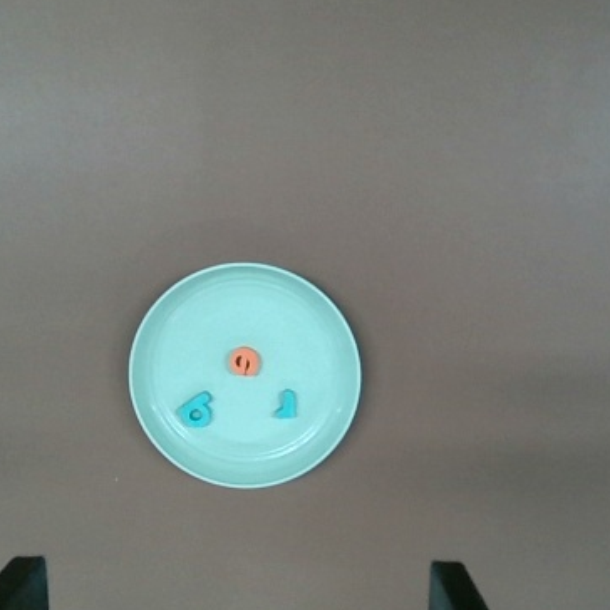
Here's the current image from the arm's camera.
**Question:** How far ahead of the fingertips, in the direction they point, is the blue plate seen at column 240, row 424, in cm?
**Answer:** 41.7 cm along the approach axis.

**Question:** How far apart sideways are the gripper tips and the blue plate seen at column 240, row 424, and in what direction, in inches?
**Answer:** I'd say 1.1 in left.

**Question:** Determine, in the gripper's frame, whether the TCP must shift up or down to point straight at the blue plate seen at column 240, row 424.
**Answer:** The gripper should go down.

